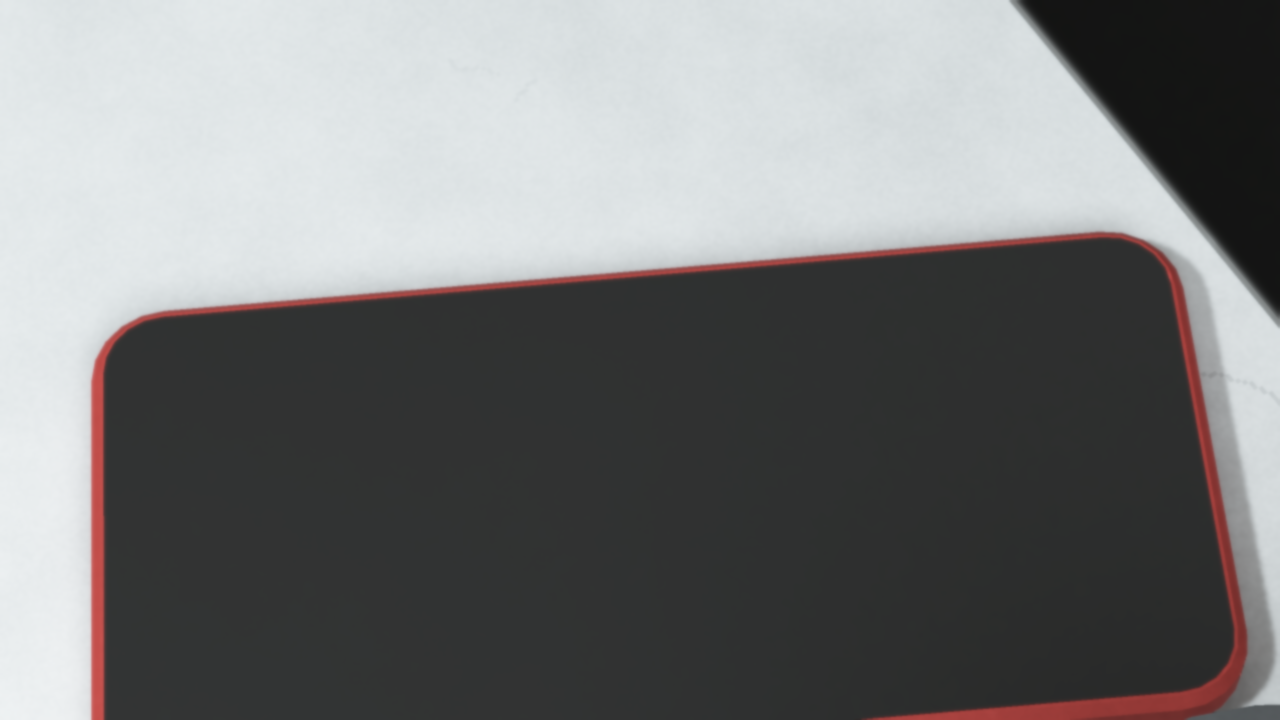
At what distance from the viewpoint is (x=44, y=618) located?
1.603 feet

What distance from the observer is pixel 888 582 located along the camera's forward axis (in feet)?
1.568

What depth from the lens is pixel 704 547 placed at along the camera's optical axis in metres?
0.482

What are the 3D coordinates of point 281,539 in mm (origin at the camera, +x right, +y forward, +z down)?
(-51, 484, 25)

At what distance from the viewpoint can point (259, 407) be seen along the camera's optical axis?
1.624 ft

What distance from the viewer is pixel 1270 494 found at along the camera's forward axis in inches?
19.38

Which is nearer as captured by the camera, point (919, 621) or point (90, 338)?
point (919, 621)

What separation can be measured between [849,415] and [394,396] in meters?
0.066

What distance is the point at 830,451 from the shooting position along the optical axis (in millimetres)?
488

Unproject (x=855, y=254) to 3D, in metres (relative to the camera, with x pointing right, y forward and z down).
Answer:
(0.032, 0.505, -0.016)

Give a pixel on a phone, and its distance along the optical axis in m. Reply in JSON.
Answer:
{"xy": [672, 497], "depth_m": 0.486}

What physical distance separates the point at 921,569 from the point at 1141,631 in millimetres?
31

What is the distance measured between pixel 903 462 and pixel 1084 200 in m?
0.057

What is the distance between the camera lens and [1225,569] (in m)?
0.478

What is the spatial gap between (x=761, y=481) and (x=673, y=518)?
14mm

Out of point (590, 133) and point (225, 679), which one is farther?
point (590, 133)

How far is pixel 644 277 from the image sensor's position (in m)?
0.504

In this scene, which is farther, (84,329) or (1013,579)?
(84,329)
